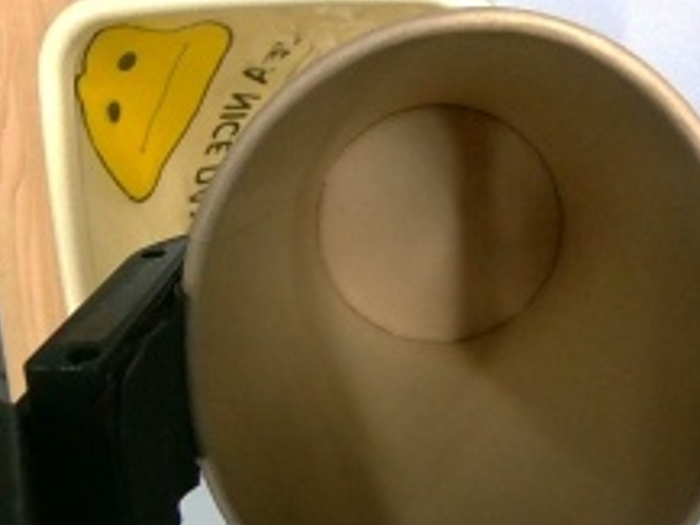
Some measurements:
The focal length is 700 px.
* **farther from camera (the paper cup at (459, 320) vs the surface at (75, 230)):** the surface at (75, 230)
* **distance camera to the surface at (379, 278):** 14.9 cm
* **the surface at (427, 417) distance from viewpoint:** 11.6 cm
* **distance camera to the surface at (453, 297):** 14.9 cm
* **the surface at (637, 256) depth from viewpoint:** 9.7 cm
